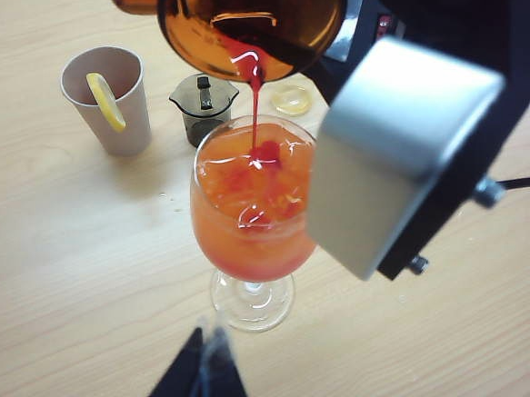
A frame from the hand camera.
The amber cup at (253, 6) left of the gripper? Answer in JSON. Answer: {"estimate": false}
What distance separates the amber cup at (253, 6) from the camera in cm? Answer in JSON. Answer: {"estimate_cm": 15.0}
